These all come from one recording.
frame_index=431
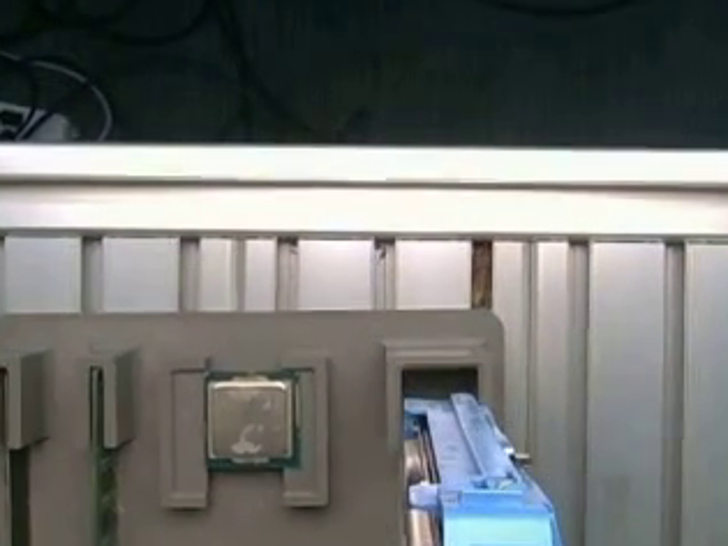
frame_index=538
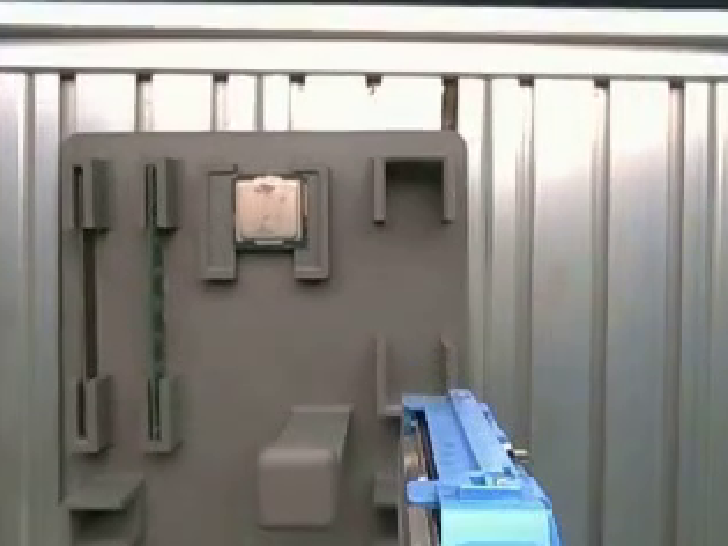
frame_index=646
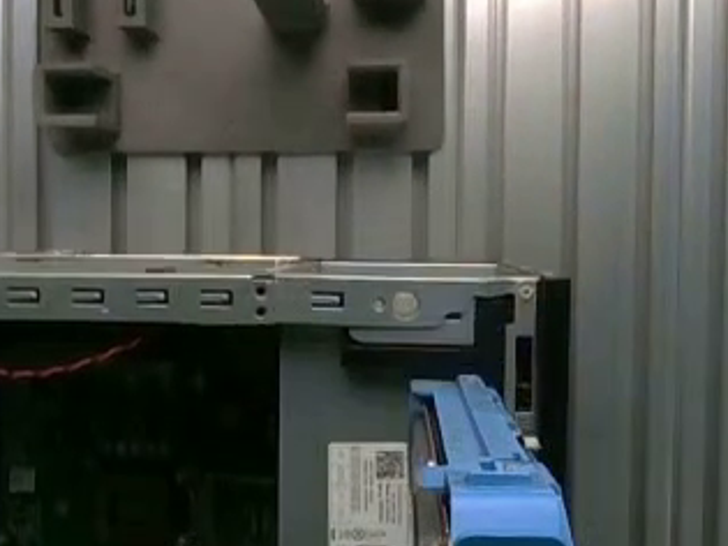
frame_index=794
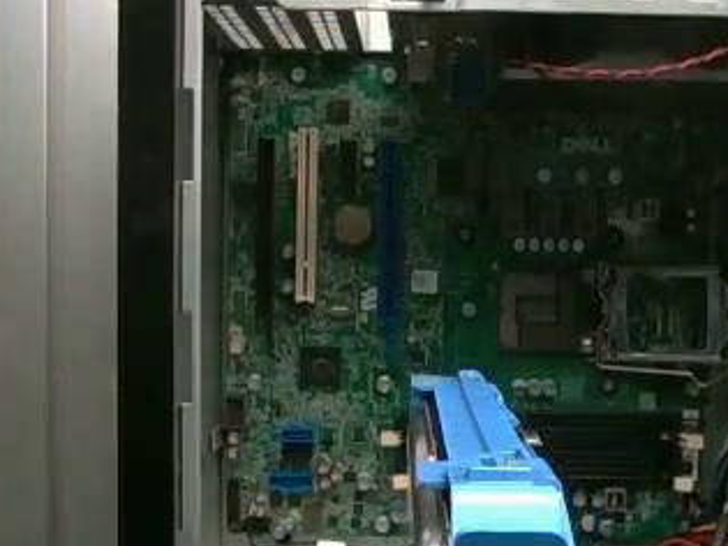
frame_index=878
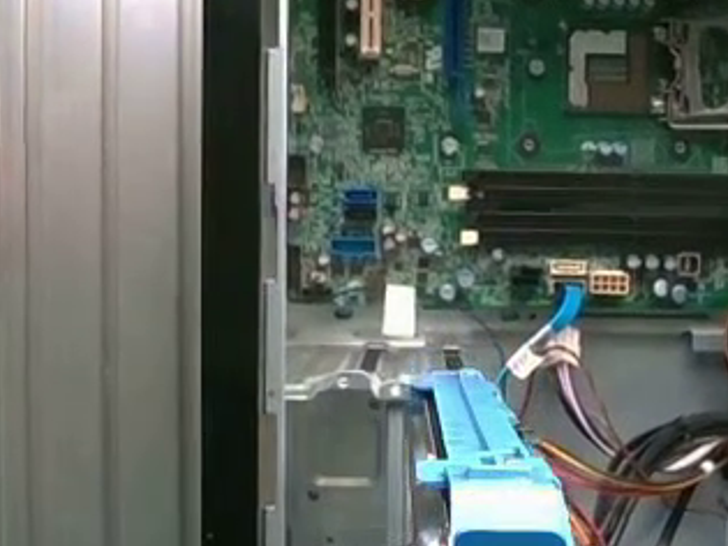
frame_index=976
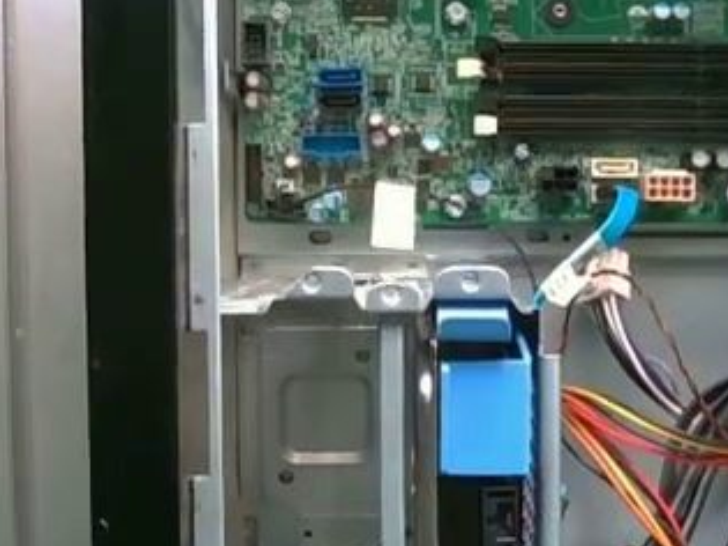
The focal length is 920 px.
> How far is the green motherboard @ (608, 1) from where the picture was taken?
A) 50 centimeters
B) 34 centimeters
B)
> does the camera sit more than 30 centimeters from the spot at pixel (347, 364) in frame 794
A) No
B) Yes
B)
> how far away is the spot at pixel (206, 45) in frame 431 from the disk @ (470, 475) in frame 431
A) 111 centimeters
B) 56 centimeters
A)
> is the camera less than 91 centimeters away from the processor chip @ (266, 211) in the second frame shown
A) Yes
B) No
A)
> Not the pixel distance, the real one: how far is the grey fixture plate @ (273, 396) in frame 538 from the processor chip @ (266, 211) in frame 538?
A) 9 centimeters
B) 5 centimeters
A)
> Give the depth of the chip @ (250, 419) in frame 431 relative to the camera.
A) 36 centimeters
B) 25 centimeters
A)
